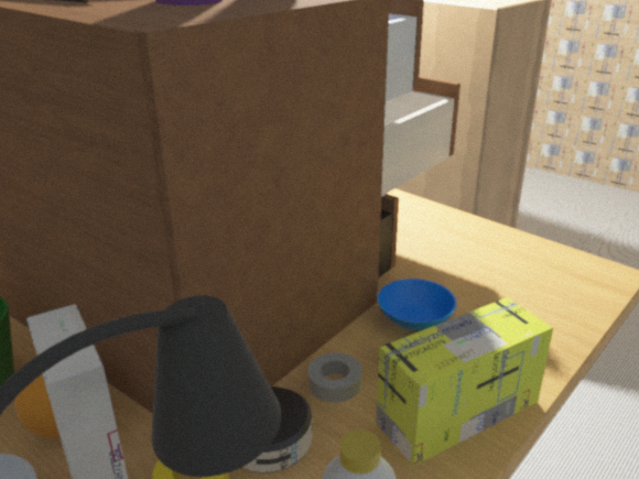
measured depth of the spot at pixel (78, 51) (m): 0.477
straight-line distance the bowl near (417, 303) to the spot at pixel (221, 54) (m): 0.445
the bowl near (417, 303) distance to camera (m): 0.803
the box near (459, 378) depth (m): 0.553
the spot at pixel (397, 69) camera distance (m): 0.724
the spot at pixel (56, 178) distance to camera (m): 0.580
